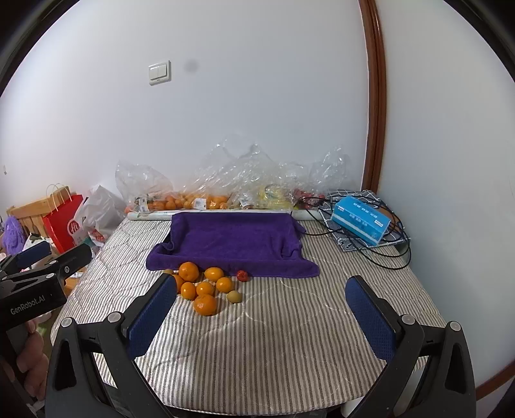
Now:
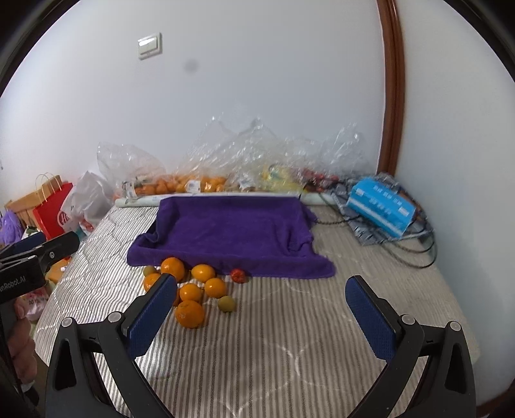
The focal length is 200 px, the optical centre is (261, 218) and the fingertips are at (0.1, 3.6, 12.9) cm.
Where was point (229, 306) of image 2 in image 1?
[236, 298]
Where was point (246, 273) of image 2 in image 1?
[248, 274]
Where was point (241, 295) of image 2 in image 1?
[245, 290]
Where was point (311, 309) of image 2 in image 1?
[300, 300]
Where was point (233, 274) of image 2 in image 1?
[238, 274]
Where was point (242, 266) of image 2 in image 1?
[245, 268]
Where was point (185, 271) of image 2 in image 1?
[199, 273]
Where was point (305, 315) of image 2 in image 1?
[296, 305]
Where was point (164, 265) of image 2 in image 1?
[182, 268]
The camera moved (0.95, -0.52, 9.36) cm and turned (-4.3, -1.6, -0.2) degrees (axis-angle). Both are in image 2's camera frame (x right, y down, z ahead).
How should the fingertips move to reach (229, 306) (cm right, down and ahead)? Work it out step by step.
Match in image 1: (236, 298)
Lens distortion: small
Without the rotation = (236, 298) rotated by (4.3, 1.6, 0.2) degrees = (242, 281)
Disparity in y = 281 - 306 = -25 px
Pixels from centre = 281 - 218 = 63 px
Depth = (focal length · move down - pixels from centre · move ahead) / disparity = (200 · (-0.52) - 63 · 9.36) / (-25) = (-104 - 589.68) / (-25) = -693.68 / (-25) = 27.7 cm
Right of the camera ≈ -4.8 cm
Down from the camera ≈ 13.3 cm
From the fingertips = (right, down, depth) - fingertips = (-4.8, 13.3, 27.7) - (0.1, 3.6, 12.9) = (-4.9, 9.7, 14.8) cm
Between the fingers? no
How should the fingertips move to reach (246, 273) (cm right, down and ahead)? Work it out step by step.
Match in image 1: (248, 274)
Lens distortion: small
Without the rotation = (248, 274) rotated by (4.3, 1.6, 0.2) degrees = (254, 258)
Disparity in y = 258 - 273 = -15 px
Pixels from centre = 258 - 218 = 40 px
Depth = (focal length · move down - pixels from centre · move ahead) / disparity = (200 · (-0.52) - 40 · 9.36) / (-15) = (-104 - 374.4) / (-15) = -478.4 / (-15) = 31.9 cm
Right of the camera ≈ -2.5 cm
Down from the camera ≈ 9.1 cm
From the fingertips = (right, down, depth) - fingertips = (-2.5, 9.1, 31.9) - (0.1, 3.6, 12.9) = (-2.6, 5.5, 19.0) cm
Between the fingers? no
